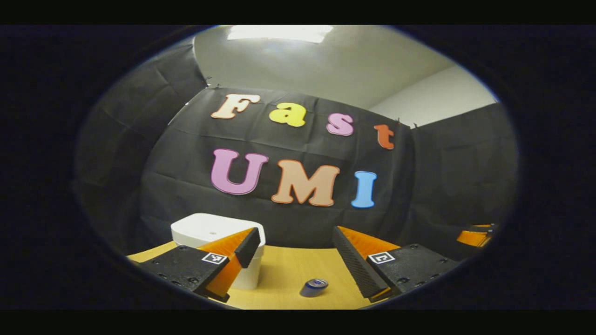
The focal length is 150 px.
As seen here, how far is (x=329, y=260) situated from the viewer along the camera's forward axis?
616mm

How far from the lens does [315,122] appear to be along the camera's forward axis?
0.901 metres

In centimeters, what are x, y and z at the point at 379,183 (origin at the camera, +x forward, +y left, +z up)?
(79.7, -49.9, -9.8)

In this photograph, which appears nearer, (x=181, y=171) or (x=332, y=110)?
(x=181, y=171)

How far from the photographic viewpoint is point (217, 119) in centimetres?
78.8

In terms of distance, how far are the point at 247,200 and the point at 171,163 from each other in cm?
54.9

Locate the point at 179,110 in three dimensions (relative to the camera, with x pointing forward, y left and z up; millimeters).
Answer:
(697, 828, 464)

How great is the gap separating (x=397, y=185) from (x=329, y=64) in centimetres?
145.7

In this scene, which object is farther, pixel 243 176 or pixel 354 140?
pixel 354 140

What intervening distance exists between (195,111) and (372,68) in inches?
70.42

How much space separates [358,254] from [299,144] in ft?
2.562

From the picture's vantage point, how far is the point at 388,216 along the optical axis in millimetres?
747

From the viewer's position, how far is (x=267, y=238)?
70.3cm

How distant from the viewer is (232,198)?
2.309 feet

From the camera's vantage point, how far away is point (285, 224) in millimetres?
726

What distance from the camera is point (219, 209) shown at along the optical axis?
0.678 meters

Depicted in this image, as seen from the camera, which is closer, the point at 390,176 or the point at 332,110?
the point at 390,176

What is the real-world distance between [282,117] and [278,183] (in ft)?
1.546

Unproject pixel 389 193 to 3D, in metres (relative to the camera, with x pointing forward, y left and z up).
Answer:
(0.765, -0.560, -0.173)

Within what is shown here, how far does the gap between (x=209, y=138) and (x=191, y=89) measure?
55.6 cm

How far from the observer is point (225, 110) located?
826mm
